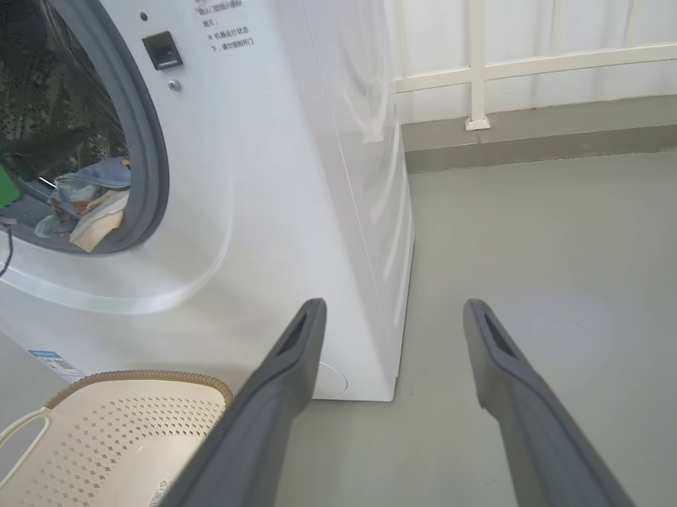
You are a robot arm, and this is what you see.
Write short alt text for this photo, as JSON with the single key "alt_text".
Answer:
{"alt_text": "An open gripper in front of a white front-loading washing machine with clothes inside and a cream basket nearby"}
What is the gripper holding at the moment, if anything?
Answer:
Nothing
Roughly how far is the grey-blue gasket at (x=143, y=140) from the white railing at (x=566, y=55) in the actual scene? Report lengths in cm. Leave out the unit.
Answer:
92.3
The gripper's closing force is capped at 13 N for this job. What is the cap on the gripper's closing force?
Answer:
13 N
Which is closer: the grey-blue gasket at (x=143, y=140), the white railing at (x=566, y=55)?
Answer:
grey-blue gasket
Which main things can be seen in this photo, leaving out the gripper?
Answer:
Washing machine, clothes, basket, railing, ledge, floor
